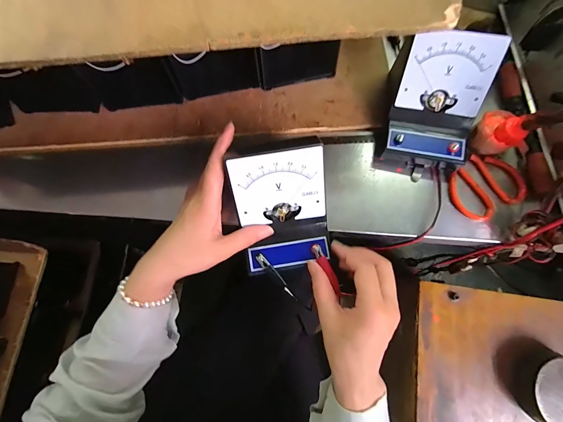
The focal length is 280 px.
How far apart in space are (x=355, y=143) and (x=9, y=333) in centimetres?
50.7

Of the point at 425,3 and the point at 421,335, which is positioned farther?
the point at 421,335

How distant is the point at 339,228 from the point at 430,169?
0.140 metres

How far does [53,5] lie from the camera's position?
0.241 metres

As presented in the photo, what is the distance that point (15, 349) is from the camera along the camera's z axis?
0.363m

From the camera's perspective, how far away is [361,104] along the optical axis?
375mm

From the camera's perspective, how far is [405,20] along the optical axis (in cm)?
23.1

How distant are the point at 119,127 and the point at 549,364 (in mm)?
639

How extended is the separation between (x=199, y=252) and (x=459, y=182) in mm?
316

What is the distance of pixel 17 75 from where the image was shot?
343 mm

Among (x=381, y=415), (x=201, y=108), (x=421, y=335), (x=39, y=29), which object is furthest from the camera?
(x=421, y=335)

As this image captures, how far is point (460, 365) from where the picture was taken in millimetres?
402

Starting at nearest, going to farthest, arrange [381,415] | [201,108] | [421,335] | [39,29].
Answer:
[39,29], [381,415], [201,108], [421,335]

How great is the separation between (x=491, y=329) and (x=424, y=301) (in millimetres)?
100

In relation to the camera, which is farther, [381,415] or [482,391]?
[482,391]

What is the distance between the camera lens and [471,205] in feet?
1.127

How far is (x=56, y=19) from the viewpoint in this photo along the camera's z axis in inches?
9.31

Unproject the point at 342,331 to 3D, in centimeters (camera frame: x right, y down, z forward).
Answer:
(5.7, 11.4, 26.5)

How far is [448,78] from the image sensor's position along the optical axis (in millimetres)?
311

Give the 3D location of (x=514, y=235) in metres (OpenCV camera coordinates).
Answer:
(0.267, 0.028, 0.323)

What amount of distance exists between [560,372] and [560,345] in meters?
0.058

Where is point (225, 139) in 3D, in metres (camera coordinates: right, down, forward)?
(-0.054, -0.070, 0.275)

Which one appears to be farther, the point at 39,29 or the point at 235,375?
the point at 235,375
